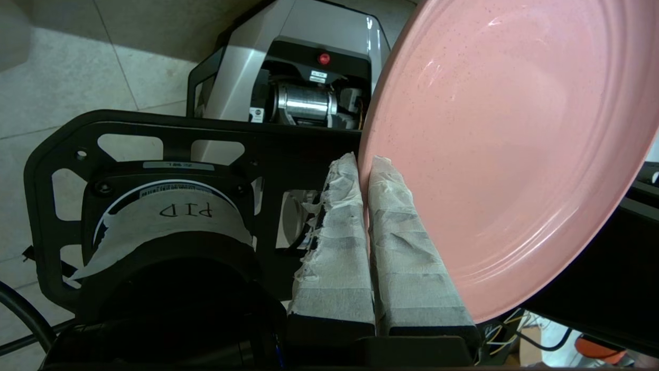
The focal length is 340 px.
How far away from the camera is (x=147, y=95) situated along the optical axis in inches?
37.57

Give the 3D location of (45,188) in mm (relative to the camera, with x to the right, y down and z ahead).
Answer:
(-165, 2, 198)

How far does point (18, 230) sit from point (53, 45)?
0.534 meters

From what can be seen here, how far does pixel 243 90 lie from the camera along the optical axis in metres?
0.801

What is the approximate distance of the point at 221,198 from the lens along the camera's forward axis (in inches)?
8.27

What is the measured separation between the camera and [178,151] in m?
0.220

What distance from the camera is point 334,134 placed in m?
0.252

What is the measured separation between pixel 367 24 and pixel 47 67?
789 millimetres

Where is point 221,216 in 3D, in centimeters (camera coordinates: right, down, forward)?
(-5.8, 1.7, 18.5)

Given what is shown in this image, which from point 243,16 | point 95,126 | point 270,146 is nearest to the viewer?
point 95,126

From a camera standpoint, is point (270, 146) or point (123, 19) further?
point (123, 19)

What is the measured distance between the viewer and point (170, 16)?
35.78 inches

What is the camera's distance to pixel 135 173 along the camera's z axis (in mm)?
197

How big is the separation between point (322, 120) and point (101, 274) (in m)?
0.832

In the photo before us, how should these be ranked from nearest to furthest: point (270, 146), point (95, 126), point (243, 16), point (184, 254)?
point (184, 254) → point (95, 126) → point (270, 146) → point (243, 16)

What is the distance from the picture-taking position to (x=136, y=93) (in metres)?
0.941

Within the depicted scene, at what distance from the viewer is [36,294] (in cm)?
106.1

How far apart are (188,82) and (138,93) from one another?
0.824 feet

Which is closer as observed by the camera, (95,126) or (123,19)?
(95,126)

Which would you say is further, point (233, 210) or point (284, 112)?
point (284, 112)

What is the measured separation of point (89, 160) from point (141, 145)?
893mm

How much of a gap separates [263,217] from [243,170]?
1.73 inches

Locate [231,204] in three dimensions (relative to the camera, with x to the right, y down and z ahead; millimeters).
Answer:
(-63, 13, 220)
